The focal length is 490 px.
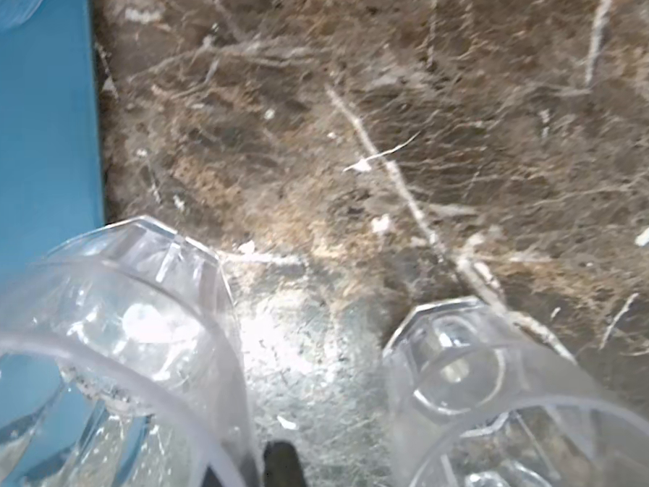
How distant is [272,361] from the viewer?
0.241 m

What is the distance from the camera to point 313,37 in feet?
0.663

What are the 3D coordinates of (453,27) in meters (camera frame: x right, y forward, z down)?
(0.052, 0.205, -0.085)

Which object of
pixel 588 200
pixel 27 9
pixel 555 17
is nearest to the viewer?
pixel 27 9

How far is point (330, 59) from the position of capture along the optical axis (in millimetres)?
205

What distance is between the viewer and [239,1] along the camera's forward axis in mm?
196

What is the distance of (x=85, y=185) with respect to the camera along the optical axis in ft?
0.681

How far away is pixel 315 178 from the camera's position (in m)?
0.218

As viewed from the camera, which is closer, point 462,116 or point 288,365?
point 462,116

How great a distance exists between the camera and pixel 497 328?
0.729ft

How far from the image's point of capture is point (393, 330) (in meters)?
0.239

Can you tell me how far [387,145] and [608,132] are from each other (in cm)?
9.1

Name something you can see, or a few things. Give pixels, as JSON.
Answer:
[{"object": "clear faceted glass", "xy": [11, 441]}]

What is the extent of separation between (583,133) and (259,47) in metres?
0.141

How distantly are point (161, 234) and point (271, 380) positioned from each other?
8.6cm

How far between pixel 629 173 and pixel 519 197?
45 mm

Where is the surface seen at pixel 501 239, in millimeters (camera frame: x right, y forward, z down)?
(76, 230, -3)
